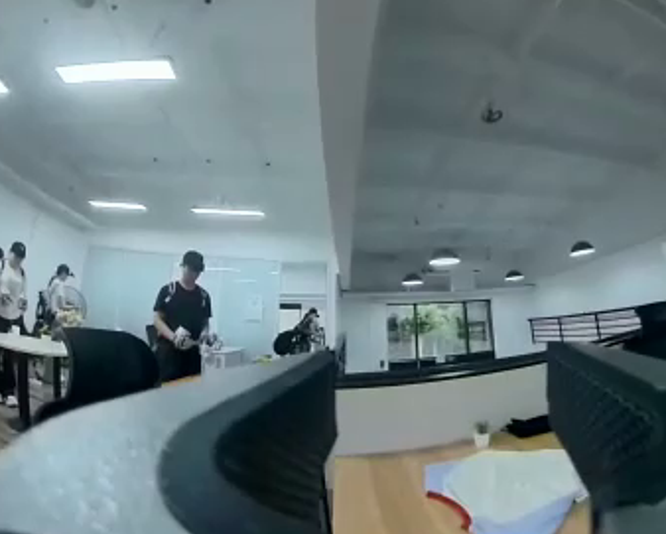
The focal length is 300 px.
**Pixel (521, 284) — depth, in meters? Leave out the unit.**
6.8

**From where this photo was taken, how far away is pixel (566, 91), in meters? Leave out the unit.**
2.2

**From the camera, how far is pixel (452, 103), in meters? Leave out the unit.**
2.8

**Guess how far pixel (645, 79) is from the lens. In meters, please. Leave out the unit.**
1.6

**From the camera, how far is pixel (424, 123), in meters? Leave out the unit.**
3.2

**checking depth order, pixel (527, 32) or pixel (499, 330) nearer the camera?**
pixel (527, 32)

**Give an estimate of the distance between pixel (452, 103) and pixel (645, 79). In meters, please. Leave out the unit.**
2.4

